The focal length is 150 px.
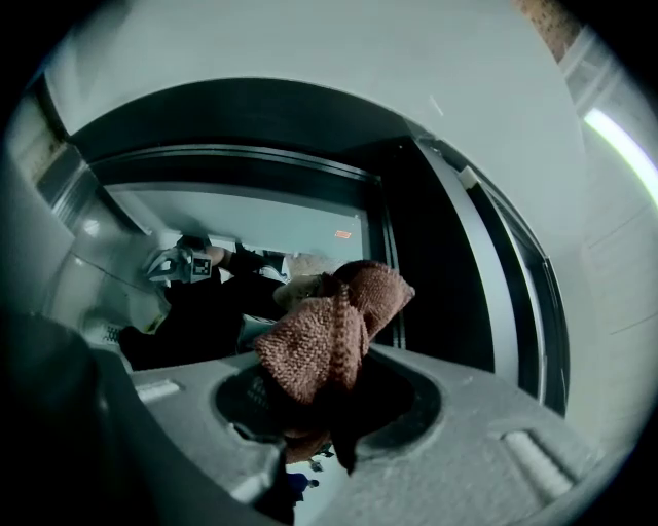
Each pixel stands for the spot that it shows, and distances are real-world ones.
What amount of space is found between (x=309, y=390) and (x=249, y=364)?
0.113 feet

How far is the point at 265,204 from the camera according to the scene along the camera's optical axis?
32.3cm

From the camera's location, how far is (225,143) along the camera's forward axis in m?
0.184

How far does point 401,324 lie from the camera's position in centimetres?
15.2

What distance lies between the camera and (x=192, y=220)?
38.2cm

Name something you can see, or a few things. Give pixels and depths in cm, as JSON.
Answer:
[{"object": "bunched reddish-brown cloth", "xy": [327, 334], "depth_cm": 7.1}]

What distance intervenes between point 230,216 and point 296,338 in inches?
16.59

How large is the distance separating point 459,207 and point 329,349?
0.517ft

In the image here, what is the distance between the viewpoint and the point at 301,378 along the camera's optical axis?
0.220 ft

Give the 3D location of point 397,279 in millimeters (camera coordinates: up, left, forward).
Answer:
(-9, -36, 81)

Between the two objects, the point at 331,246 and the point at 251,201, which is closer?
the point at 251,201

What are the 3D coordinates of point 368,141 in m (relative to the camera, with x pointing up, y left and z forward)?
(0.180, -0.056, 0.192)

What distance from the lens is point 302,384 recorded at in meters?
0.067

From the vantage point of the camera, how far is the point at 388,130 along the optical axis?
0.174 meters

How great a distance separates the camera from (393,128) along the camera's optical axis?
0.559 feet

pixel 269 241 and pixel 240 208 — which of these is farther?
pixel 269 241

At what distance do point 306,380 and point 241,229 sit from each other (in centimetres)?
48.2

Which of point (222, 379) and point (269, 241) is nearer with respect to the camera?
point (222, 379)
